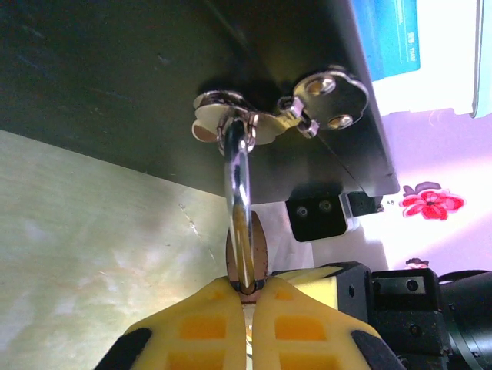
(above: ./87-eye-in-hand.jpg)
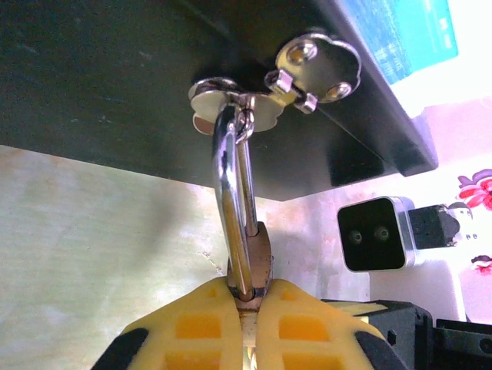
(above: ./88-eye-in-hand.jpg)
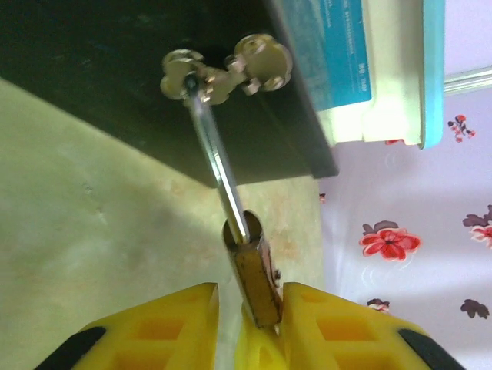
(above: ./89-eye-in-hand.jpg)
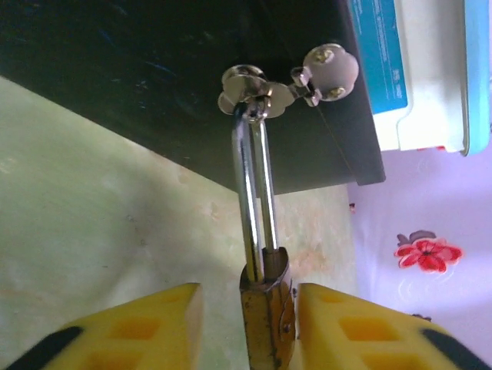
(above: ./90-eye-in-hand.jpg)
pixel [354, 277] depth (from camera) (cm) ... 56.6
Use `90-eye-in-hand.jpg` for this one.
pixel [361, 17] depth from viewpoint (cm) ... 28.9
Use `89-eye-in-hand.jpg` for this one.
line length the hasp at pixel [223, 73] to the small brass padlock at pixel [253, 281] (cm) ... 5.7
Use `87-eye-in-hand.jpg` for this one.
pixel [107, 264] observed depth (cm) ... 10.5
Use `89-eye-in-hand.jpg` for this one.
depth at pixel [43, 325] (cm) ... 9.5
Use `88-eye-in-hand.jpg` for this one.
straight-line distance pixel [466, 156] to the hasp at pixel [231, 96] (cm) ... 71.4
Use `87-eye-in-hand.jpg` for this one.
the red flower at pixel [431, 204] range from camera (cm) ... 64.4
